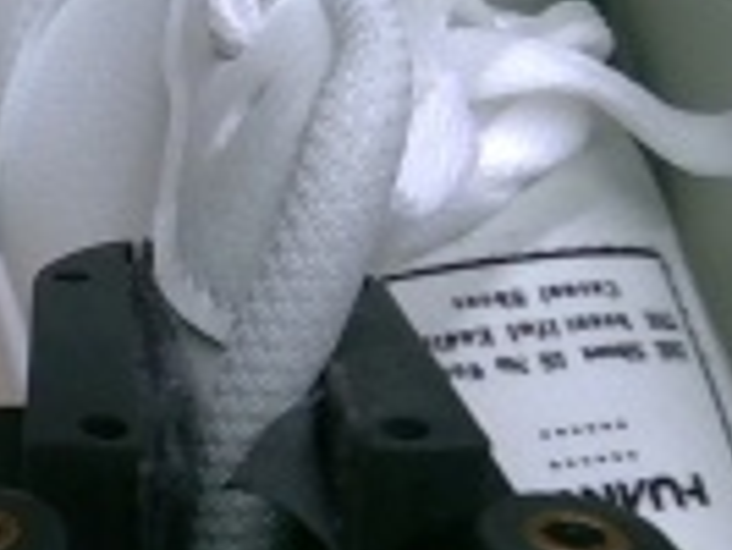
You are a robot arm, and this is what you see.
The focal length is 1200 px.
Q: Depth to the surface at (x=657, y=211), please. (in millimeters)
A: Somewhere near 147 mm.
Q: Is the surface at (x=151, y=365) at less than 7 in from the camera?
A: Yep
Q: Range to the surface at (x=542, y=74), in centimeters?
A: I'd estimate 14.1 cm.
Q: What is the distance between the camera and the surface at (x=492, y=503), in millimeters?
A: 79 mm or so.
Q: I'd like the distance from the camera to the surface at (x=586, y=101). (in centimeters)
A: I'd estimate 14.7 cm.
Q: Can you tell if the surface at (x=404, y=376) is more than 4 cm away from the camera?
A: Yep
